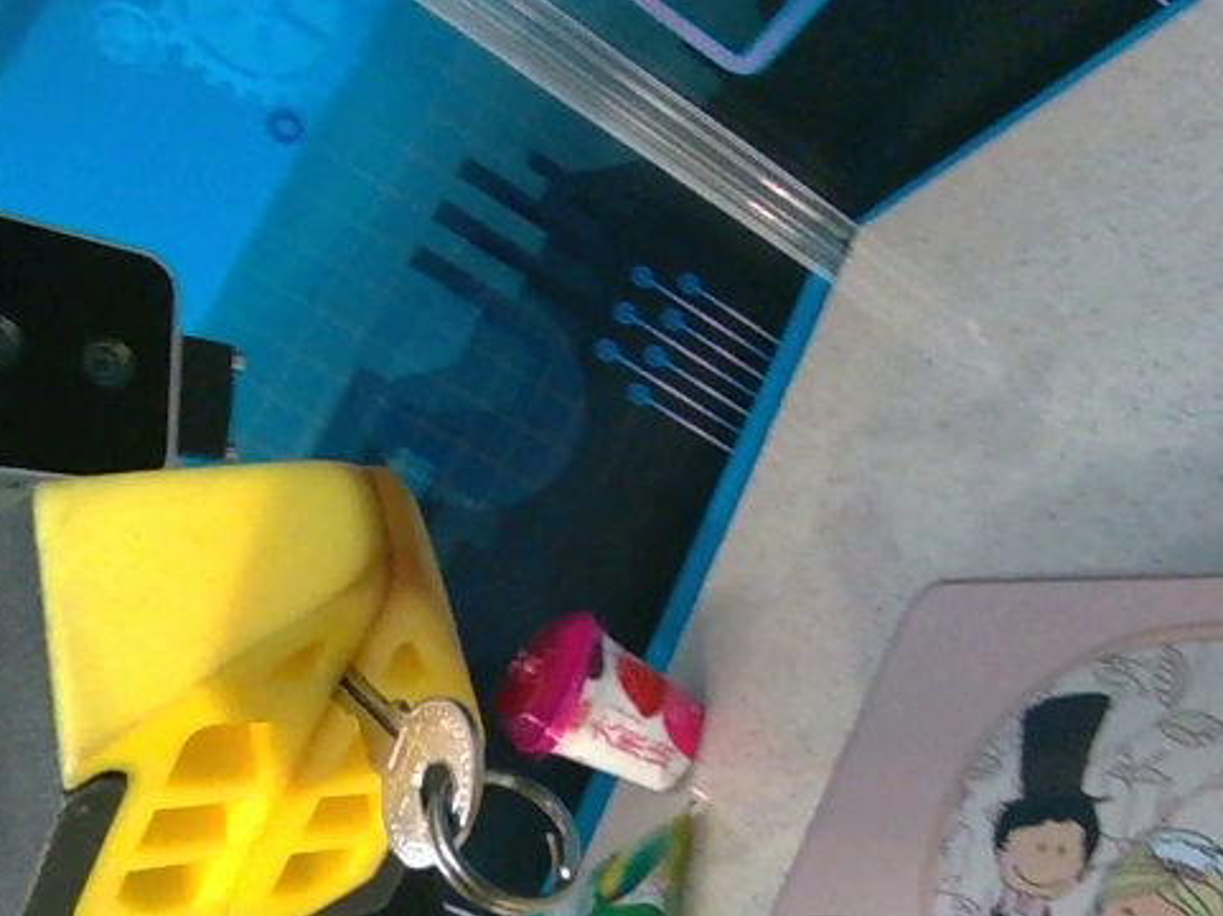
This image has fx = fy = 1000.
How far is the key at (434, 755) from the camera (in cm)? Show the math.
Actual span ≈ 1.1 cm
Edges: (386, 770), (480, 741)
Span in pixels = √((480 - 386)² + (770 - 741)²) = 98 px
Distance = focal length · actual span / span in pixels = 1000 · 1.1 / 98 = 11.2 cm
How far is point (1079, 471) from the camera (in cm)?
43.5
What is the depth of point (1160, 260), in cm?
45.3
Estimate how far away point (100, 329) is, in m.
0.170
